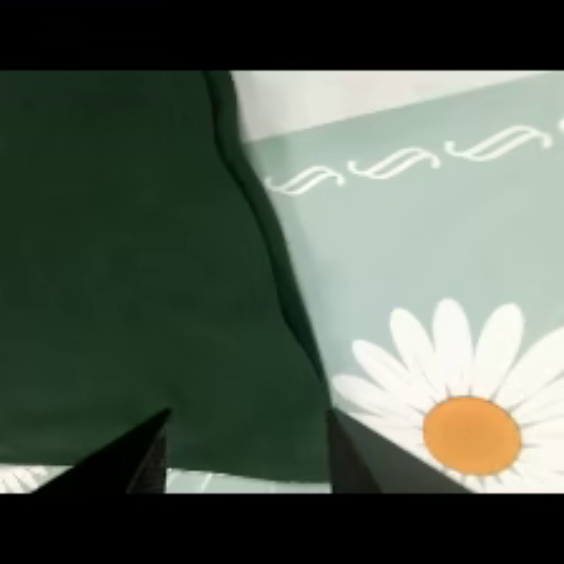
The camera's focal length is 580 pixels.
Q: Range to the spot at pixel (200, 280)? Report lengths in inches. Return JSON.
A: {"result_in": 10}
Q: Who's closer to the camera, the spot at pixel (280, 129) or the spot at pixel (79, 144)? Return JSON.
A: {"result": "spot at pixel (280, 129)"}
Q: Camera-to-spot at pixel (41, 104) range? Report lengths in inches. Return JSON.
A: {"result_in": 10}
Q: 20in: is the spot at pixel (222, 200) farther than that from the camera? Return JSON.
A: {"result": false}
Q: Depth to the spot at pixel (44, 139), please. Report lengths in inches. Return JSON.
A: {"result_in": 10}
